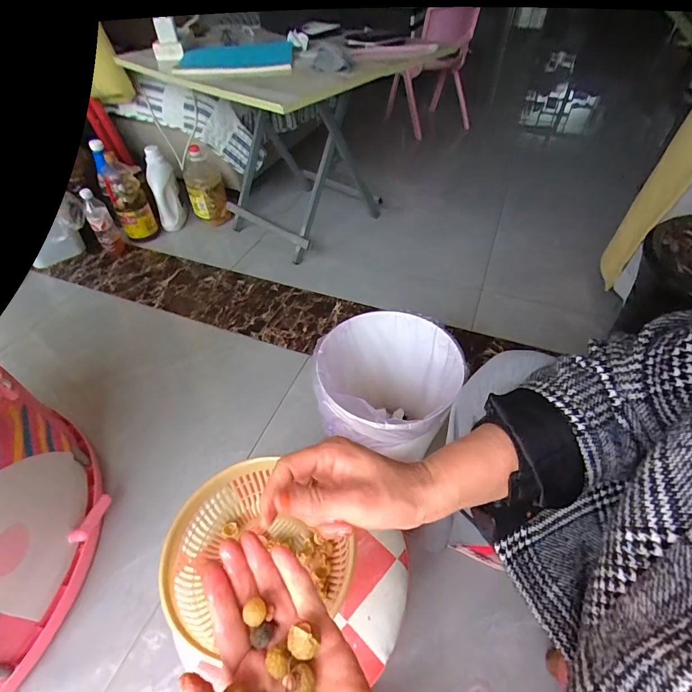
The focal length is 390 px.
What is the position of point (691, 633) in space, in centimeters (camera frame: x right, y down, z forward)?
(15.6, 13.0, 17.6)

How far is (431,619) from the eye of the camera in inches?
25.19

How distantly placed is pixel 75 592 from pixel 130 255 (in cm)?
99.7

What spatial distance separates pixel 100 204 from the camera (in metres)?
1.209

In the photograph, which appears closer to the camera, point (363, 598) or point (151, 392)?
point (363, 598)

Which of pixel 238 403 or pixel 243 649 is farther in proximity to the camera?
pixel 238 403

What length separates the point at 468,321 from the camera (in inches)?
49.28

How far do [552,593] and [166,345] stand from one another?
100.4 centimetres

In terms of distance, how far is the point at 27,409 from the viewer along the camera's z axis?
0.642 m

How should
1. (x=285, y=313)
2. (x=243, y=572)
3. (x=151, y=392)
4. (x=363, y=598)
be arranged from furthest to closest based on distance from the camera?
(x=285, y=313) > (x=151, y=392) > (x=363, y=598) > (x=243, y=572)

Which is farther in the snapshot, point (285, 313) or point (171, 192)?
point (171, 192)

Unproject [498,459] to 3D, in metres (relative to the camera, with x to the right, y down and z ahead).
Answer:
(0.121, 0.091, 0.310)

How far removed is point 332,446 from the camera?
0.979ft

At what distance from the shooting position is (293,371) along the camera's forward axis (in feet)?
3.307

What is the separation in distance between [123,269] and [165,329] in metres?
0.339

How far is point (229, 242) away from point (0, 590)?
3.506 ft

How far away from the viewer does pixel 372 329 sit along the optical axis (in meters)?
0.729

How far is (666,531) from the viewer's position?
0.213 metres

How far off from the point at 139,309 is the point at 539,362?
1.090 meters

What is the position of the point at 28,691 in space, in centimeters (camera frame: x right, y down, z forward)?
(-48.0, 52.3, 58.9)

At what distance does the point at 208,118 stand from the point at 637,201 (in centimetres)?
124.0

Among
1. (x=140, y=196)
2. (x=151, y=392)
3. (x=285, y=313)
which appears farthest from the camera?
(x=140, y=196)

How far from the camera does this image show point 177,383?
0.980m
